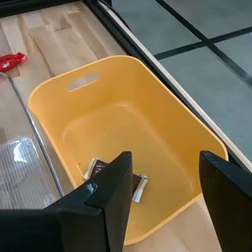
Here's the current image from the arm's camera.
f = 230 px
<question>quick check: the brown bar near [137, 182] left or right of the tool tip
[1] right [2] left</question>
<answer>2</answer>
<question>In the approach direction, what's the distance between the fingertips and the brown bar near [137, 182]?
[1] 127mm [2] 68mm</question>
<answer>1</answer>
